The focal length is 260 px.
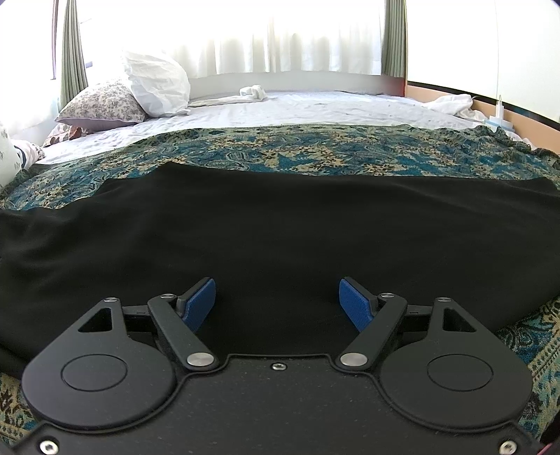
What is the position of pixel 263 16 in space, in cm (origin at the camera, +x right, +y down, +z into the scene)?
(-9.8, -130.1, 129.6)

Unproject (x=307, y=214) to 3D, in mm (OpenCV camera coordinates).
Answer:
(26, -5, 238)

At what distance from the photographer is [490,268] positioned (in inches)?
6.10

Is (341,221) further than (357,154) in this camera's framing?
No

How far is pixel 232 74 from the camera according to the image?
57.49 inches

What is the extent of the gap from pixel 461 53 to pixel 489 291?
1.467m

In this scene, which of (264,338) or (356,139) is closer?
(264,338)

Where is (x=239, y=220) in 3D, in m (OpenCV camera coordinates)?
(-0.034, 0.001, 0.226)

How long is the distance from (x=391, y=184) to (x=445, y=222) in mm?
79

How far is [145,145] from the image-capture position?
0.499 m

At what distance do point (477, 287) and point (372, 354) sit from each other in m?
0.143

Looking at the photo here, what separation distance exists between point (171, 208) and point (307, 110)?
73.0 cm

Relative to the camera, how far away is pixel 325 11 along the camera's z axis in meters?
1.319

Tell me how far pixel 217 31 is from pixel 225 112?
946 mm

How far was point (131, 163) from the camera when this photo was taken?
0.401 metres

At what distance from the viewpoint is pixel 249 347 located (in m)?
0.124

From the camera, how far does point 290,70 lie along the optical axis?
151.0 cm

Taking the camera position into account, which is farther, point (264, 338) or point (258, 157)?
point (258, 157)

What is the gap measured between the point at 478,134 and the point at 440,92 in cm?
80.8

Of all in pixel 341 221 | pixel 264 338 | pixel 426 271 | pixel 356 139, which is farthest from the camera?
pixel 356 139

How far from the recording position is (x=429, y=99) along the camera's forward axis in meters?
1.297

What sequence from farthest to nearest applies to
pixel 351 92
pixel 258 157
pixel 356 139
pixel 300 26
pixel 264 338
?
pixel 351 92 > pixel 300 26 > pixel 356 139 > pixel 258 157 > pixel 264 338

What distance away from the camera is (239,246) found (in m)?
0.198
